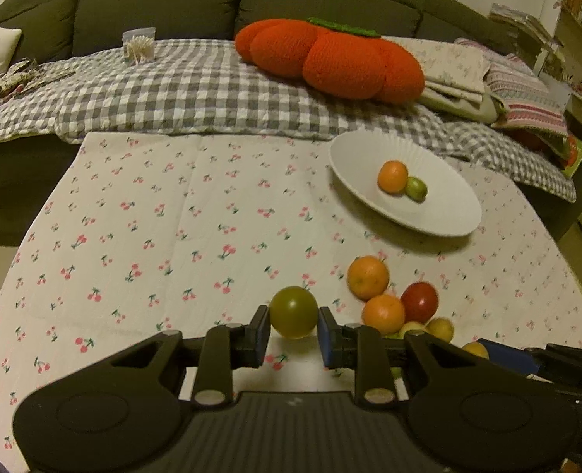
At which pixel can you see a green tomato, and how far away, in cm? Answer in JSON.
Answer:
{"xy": [293, 312], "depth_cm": 14.3}

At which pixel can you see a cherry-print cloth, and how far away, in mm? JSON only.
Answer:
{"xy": [163, 236], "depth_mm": 251}

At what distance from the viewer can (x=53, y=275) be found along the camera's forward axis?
19.5cm

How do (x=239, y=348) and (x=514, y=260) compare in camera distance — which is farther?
(x=514, y=260)

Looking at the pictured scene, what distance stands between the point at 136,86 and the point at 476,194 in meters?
0.582

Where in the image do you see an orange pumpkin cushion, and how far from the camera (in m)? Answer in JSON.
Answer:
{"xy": [337, 58], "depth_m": 0.359}

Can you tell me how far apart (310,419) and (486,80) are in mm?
879

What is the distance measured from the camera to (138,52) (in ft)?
1.412

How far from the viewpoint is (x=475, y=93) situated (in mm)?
525

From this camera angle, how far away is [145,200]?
279 millimetres

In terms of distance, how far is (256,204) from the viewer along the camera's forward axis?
11.87 inches

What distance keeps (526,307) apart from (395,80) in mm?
385

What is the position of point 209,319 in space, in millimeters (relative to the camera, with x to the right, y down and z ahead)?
(-62, 63, 206)

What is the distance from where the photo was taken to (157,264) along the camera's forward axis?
0.230 m

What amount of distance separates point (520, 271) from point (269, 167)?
14.51 inches

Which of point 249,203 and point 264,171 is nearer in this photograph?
point 249,203

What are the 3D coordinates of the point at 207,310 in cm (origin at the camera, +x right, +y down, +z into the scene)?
(-6.4, 5.7, 21.1)

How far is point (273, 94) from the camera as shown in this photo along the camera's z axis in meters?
0.397

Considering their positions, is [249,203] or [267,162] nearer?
[249,203]

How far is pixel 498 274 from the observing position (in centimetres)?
29.0

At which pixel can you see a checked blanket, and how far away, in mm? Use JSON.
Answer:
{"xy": [190, 89], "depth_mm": 368}
